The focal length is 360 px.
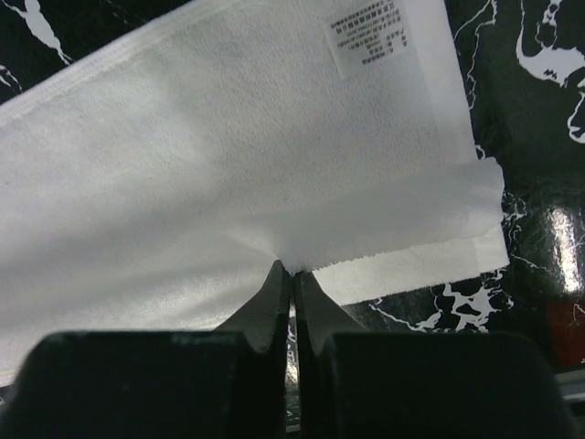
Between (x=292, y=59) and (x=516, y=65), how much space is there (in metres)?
0.103

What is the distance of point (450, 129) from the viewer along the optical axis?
17.9 cm

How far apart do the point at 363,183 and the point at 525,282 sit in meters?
0.132

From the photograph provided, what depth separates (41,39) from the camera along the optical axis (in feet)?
0.562

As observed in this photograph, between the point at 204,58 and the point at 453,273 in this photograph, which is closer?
the point at 204,58

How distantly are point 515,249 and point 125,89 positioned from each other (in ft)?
0.784

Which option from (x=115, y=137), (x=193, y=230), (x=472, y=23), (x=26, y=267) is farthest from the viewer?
(x=26, y=267)

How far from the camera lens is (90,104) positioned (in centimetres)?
18.5

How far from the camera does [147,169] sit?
20.2cm

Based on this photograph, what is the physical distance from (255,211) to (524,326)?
0.684 ft

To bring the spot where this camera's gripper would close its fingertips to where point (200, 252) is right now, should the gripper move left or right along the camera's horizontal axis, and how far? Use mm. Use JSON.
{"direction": "left", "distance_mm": 58}

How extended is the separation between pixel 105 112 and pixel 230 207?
0.271 ft

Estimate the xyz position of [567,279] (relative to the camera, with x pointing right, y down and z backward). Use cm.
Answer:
(17.4, 3.6, -22.7)

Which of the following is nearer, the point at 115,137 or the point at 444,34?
the point at 444,34

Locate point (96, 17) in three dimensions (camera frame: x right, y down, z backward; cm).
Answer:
(-9.3, -9.5, -16.4)

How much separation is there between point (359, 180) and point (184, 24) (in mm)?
115

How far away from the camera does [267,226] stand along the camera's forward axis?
20.8cm

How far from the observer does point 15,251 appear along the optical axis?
9.54 inches

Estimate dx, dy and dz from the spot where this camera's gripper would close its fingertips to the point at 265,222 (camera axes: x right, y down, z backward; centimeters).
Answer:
(-1.6, -2.0, -5.9)

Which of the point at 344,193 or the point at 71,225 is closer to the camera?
the point at 344,193

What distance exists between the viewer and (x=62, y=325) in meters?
0.260

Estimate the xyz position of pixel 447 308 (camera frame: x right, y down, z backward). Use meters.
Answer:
(0.106, 0.060, -0.250)

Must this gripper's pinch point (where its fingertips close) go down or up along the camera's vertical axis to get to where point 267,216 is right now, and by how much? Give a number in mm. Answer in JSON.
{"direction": "up", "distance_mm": 23}

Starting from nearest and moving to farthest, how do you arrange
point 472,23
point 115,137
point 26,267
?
point 472,23, point 115,137, point 26,267

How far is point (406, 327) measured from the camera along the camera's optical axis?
0.264 m

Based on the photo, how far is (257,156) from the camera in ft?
0.627

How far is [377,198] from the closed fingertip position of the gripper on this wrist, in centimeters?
7.0
